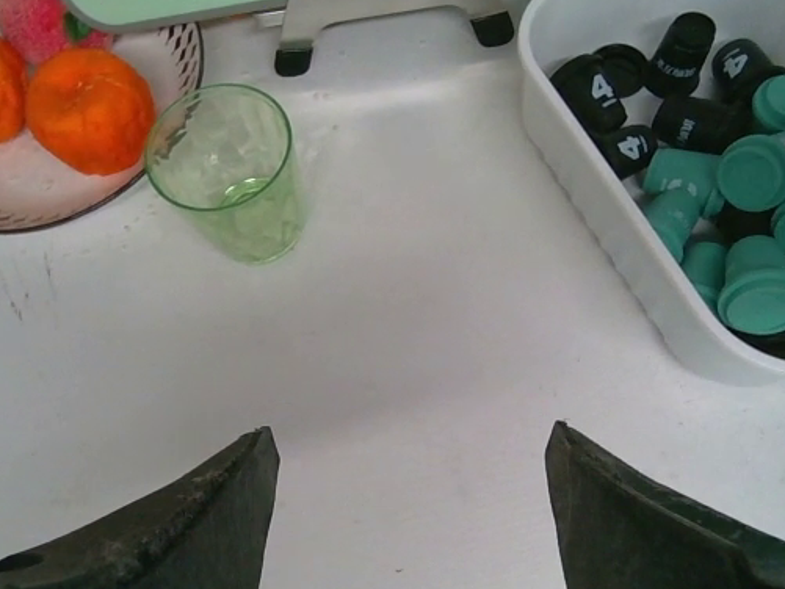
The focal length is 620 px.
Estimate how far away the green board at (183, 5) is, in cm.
35.9
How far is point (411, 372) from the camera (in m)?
0.331
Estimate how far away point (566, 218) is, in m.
0.348
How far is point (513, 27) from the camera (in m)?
0.383
